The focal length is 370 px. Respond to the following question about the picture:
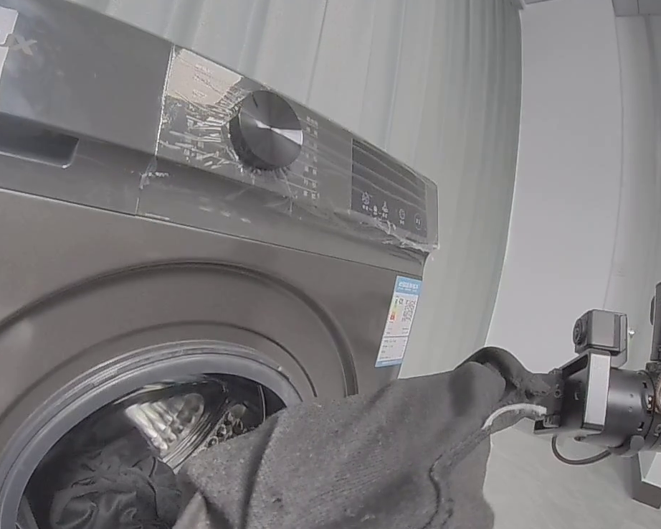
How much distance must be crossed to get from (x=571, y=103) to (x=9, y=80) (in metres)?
3.008

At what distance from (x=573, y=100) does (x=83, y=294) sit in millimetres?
3010

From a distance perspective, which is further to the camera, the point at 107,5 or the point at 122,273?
the point at 107,5

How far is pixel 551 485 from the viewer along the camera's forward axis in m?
1.410

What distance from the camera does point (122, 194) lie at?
0.666 ft

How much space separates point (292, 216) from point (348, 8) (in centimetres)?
111.0

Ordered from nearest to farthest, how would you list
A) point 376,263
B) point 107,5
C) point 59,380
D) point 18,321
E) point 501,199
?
point 18,321 < point 59,380 < point 376,263 < point 107,5 < point 501,199

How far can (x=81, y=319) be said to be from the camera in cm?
20.5

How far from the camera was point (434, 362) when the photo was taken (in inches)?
75.28

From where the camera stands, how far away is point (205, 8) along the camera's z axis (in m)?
0.729

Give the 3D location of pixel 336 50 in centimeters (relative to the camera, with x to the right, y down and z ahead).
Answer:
(4.0, -65.7, 106.1)

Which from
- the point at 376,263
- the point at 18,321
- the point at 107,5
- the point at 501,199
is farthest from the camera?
the point at 501,199

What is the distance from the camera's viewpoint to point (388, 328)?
1.483ft

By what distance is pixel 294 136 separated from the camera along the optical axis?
279 mm

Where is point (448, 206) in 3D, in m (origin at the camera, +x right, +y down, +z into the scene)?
(0.552, -0.265, 1.727)

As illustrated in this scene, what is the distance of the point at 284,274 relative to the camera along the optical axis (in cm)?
31.5

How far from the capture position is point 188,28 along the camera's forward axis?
70.9cm

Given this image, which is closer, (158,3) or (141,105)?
(141,105)

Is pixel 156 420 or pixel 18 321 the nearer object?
pixel 18 321

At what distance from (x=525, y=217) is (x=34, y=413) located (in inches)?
107.28

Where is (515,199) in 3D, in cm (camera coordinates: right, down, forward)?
(127.3, -43.1, 247.0)

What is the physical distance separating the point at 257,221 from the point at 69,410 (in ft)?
0.639

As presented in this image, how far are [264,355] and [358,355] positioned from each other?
0.435 feet
